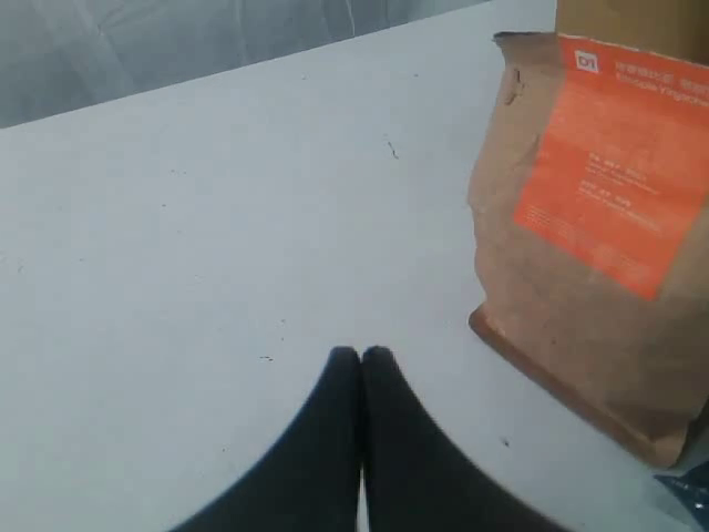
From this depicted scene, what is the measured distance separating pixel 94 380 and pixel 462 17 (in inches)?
23.07

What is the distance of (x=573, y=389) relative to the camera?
291 millimetres

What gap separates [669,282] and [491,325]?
13.2 cm

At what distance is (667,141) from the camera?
19.5 centimetres

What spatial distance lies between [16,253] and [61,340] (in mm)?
138

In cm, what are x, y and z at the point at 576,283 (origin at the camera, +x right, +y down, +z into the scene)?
(9.9, 1.8, 24.2)

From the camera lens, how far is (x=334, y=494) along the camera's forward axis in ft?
0.217

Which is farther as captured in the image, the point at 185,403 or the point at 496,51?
the point at 496,51

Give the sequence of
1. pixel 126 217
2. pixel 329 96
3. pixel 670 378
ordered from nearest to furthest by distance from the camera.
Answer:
1. pixel 670 378
2. pixel 126 217
3. pixel 329 96

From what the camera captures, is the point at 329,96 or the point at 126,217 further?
the point at 329,96

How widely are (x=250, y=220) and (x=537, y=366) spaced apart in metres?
0.258

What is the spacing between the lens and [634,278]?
0.712ft

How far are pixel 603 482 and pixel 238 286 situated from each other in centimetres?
25.9

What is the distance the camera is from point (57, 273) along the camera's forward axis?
0.448 metres

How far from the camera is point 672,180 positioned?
197 mm

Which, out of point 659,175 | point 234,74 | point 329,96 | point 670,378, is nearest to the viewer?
point 659,175

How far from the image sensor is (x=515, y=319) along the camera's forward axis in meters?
0.295

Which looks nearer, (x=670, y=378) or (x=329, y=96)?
(x=670, y=378)

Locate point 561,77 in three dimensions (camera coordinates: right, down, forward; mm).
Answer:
(84, -66, 221)

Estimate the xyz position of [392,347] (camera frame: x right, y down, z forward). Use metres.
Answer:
(0.024, 0.065, 0.335)

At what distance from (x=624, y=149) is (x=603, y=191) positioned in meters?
0.019

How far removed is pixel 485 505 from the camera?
6.3cm

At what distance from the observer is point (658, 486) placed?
253 mm
